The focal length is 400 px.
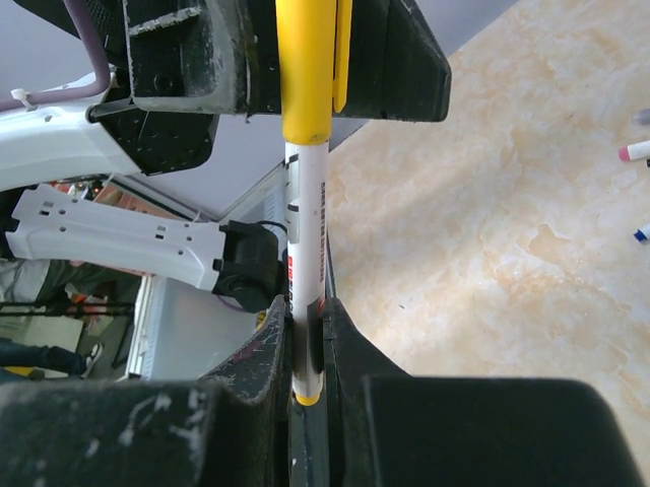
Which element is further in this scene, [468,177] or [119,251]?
[468,177]

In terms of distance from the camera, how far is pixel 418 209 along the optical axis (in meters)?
0.470

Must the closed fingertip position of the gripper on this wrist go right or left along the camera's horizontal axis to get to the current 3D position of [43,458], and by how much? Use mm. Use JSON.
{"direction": "left", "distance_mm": 18}

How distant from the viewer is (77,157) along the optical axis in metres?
0.285

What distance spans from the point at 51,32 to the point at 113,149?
0.369 metres

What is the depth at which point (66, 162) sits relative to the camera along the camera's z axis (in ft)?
0.953

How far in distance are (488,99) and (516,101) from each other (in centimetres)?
3.7

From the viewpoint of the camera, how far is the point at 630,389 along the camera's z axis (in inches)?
10.66

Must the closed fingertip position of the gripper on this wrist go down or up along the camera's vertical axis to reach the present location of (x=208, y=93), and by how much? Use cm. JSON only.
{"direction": "up", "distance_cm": 5.8}

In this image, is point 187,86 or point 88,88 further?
point 88,88

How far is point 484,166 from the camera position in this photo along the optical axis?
42.8 centimetres

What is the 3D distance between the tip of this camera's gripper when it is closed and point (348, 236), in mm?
393

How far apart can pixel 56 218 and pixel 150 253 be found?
9.0 centimetres

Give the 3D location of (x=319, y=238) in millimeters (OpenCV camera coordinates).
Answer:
(-1, -2, 103)

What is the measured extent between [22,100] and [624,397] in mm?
464

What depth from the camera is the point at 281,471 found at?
6.0cm

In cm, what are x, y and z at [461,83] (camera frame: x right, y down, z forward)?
(17.4, -20.8, 50.4)

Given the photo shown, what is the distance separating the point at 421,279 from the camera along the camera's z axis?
42.8 cm

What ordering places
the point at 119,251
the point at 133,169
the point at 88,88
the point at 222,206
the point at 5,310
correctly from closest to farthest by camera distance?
the point at 88,88, the point at 133,169, the point at 119,251, the point at 222,206, the point at 5,310

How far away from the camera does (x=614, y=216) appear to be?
1.049 ft

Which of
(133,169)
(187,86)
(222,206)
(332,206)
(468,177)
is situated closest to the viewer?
(187,86)

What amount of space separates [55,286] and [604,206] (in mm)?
3133

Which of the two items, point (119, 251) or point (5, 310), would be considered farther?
point (5, 310)

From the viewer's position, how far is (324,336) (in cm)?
10.1

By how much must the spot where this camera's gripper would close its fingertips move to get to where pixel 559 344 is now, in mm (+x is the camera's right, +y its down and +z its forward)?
(189, 57, 163)

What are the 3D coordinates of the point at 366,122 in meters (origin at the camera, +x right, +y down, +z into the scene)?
(0.067, -0.204, 0.649)

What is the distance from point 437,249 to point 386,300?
81mm
